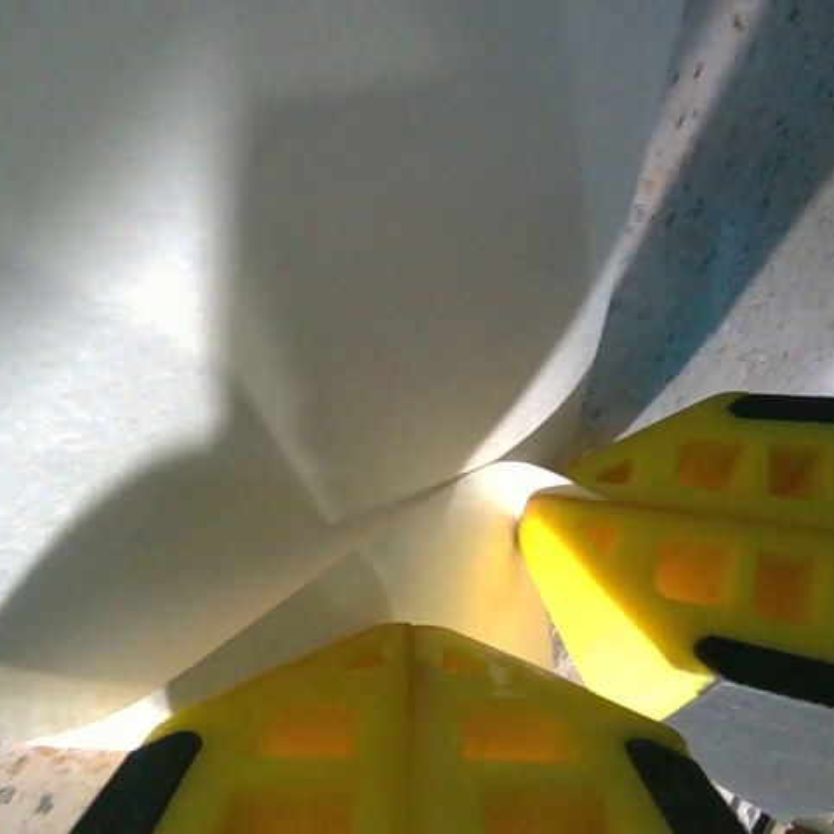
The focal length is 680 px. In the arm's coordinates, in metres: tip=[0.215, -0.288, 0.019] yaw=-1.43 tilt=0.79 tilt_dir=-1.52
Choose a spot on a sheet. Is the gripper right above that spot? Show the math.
Sheet: at (280, 261)
Going straight down, the gripper lands at: (370, 631)
Offset right in the picture: about -0.009 m
Offset up in the picture: about 0.057 m
Picture right, in the arm's axes = (cos(yaw), sin(yaw)) = (cos(-1.43), sin(-1.43)) = (0.140, -0.990)
Picture up, in the arm's axes = (-sin(yaw), cos(yaw)) = (0.990, 0.140)
Move = offset right * picture right + offset up * picture up = -0.009 * (0.140, -0.990) + 0.057 * (0.990, 0.140) = (0.055, 0.017) m
New position = tip + move = (0.215, -0.288) + (0.055, 0.017) = (0.270, -0.271) m
Distance to move = sqrt(0.055^2 + 0.017^2) = 0.058 m
Lined up (within 0.02 m)? 0.058 >= 0.02, so no
